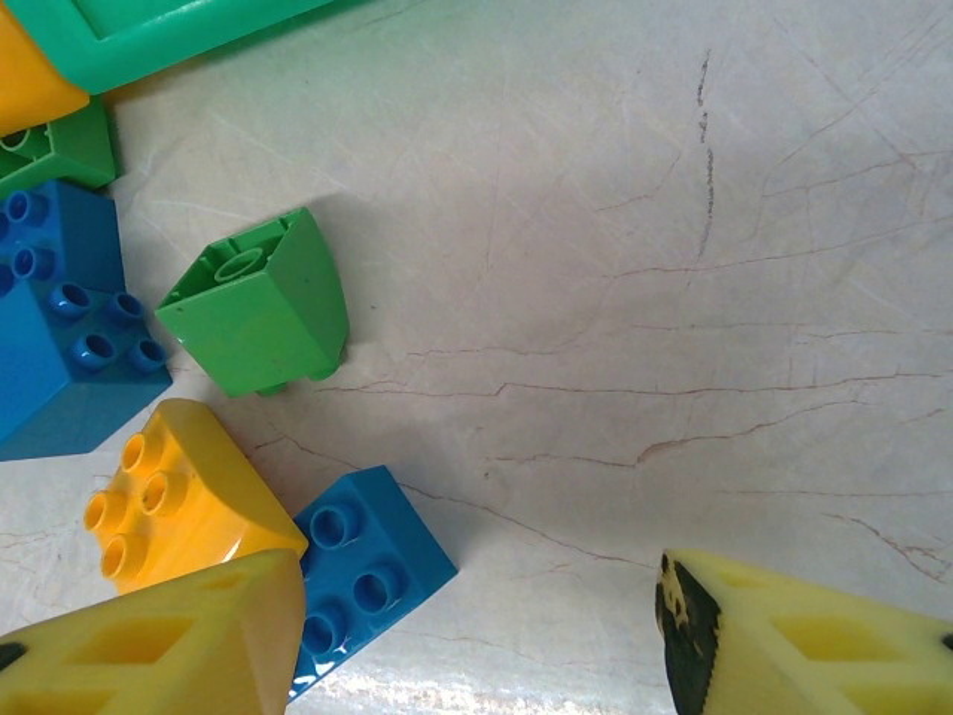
Putting the green lego located at (256, 309) and the blue brick located at (57, 227) in a lunchbox without changing their sideways order in the image, on which side does the blue brick located at (57, 227) end up: left or right?
left
After a pan to centre the blue brick located at (57, 227) that goes twice as far as needed, on which side of centre does the blue brick located at (57, 227) end up, left or right?
right
After a pan to centre the green lego located at (256, 309) that goes twice as far as needed, on which side of centre does the green lego located at (256, 309) end up, right or left?
right
